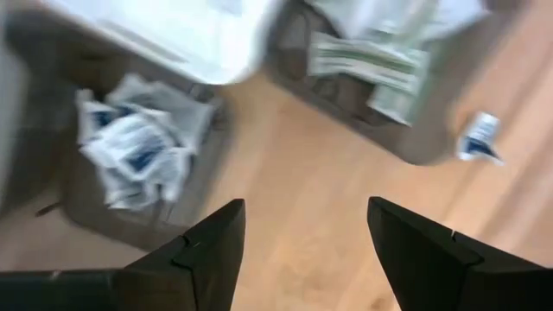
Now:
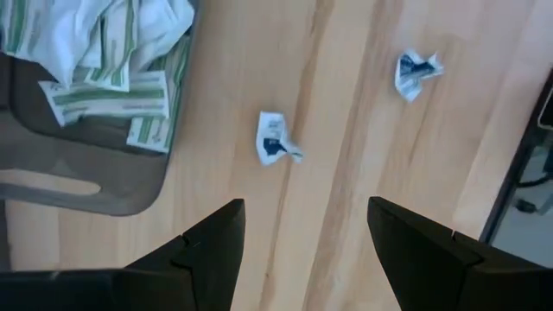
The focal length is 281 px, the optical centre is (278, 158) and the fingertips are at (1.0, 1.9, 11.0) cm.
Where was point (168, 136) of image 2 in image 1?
[409, 110]
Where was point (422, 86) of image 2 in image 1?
out of view
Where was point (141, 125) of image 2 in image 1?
[386, 94]
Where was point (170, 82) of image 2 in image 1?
[427, 66]
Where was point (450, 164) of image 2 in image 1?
out of view
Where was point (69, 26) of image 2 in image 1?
out of view
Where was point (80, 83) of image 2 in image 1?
[362, 43]
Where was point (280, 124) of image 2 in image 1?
[491, 128]
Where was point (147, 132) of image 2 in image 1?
[389, 101]
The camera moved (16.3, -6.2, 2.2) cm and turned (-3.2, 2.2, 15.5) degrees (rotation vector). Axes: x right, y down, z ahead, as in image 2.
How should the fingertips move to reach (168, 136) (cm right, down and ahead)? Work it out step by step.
Same point in image 1: (409, 110)
Lens distortion: small
Corrected for the turn = (409, 110) rotated by (3.2, -2.2, -15.5) degrees = (378, 63)
Disparity in x = 378 - 168 = 210 px
Pixels from centre = 378 - 278 = 100 px
Depth = (focal length · move right - pixels from centre · move ahead) / disparity = (281 · 16.3 - 100 · 2.2) / 210 = (4580.3 - 220) / 210 = 4360.3 / 210 = 20.8 cm
Right of the camera ≈ -8.3 cm
Down from the camera ≈ -1.7 cm
Offset = (right, down, depth) - fingertips = (-8.3, -1.7, 20.8) - (1.0, 1.9, 11.0) = (-9.3, -3.6, 9.8) cm
If I closed now, would that point be between the fingertips? no
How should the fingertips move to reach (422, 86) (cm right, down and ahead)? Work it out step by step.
Same point in image 1: out of view, so can't triangulate
Estimated depth ≈ 24.2 cm
Right of the camera = (x - centre x) · depth / focal length = (422 - 278) · 24.2 / 281 = 12.4 cm
Down from the camera = (y - centre y) · depth / focal length = (86 - 158) · 24.2 / 281 = -6.2 cm
Offset = (right, down, depth) - fingertips = (12.4, -6.2, 24.2) - (1.0, 1.9, 11.0) = (11.4, -8.1, 13.2) cm
If I closed now, would that point be between the fingertips? no
